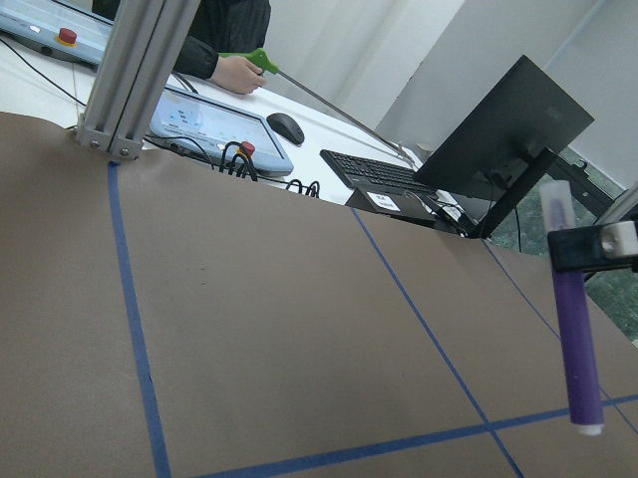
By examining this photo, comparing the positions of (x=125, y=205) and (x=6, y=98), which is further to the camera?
(x=6, y=98)

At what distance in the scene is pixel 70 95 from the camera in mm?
776

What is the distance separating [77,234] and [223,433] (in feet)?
0.728

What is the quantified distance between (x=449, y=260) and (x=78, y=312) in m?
0.659

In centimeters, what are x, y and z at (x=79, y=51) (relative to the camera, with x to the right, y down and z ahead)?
(-43.8, -34.7, 84.2)

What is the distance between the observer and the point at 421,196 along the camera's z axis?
123.5 cm

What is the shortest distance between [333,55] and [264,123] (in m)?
1.664

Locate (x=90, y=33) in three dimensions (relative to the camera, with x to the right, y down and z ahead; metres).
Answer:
(-0.455, -0.413, 0.916)

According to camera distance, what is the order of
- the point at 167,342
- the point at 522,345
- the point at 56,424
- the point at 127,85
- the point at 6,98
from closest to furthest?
the point at 56,424
the point at 167,342
the point at 127,85
the point at 6,98
the point at 522,345

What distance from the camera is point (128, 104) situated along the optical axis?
1.627ft

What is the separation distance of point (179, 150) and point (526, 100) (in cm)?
71.0

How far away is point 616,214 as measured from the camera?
47.81 inches

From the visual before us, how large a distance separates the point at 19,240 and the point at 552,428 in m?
0.666

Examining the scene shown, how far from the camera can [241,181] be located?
25.72 inches

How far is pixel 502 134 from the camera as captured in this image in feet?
3.322

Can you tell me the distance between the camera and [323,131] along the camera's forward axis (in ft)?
4.435

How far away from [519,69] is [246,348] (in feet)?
2.516

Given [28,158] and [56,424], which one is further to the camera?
[28,158]

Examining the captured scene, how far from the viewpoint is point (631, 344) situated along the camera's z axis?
3.654ft

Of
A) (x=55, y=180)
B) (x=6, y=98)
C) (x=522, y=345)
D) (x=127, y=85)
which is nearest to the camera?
(x=55, y=180)

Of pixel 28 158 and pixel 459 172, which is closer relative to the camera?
pixel 28 158

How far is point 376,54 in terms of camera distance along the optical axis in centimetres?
238.4

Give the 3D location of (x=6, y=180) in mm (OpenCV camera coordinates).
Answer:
(-285, -55, 420)
